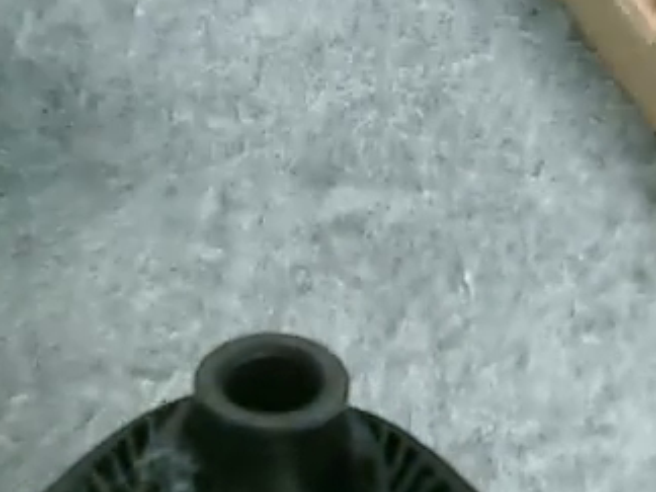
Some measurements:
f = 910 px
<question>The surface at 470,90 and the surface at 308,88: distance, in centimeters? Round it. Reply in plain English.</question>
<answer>The Euclidean distance from the surface at 470,90 to the surface at 308,88 measures 4 centimeters.</answer>
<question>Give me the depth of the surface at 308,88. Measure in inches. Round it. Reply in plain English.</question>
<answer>The distance from the camera to the surface at 308,88 is 9 inches.</answer>
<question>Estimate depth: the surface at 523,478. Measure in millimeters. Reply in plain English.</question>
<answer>Measured from the camera, the surface at 523,478 is 225 millimeters away.</answer>
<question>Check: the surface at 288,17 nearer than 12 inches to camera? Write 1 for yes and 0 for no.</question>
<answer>1</answer>
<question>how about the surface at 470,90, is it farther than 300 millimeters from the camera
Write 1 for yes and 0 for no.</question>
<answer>0</answer>
